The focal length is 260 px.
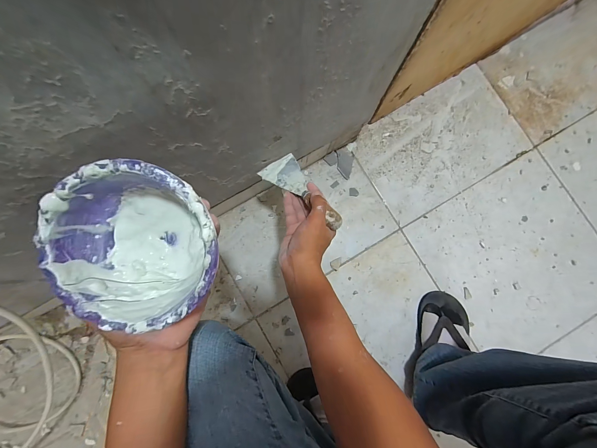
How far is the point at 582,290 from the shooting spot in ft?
2.009

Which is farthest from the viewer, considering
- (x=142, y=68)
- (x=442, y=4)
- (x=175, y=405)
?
(x=442, y=4)

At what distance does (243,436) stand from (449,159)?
685 millimetres

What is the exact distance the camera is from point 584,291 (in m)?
0.613

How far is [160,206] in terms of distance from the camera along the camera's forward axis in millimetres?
236

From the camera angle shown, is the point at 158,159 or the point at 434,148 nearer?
the point at 158,159

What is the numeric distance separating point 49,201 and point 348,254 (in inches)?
20.84

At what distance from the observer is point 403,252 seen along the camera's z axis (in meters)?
0.614

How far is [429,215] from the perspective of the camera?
62.0 cm

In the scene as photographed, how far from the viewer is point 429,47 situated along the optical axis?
16.76 inches

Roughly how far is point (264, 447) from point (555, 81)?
1001 mm

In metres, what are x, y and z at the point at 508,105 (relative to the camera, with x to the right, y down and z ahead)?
(0.538, -0.303, 0.655)

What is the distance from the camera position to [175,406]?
24.0 cm

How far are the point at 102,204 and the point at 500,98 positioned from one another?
861mm

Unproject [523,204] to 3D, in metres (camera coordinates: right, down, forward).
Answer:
(0.553, -0.048, 0.627)

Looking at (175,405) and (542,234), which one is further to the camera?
(542,234)

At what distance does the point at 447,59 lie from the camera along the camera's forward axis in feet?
1.678

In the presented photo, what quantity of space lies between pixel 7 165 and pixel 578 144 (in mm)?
1030

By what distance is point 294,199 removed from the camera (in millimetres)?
421

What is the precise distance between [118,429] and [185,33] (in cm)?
31.7

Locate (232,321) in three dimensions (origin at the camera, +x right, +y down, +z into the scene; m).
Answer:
(-0.153, 0.227, 0.593)

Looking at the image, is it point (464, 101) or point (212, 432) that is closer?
point (212, 432)

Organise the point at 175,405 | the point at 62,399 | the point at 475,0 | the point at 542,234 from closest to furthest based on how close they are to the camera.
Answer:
the point at 175,405 < the point at 475,0 < the point at 62,399 < the point at 542,234
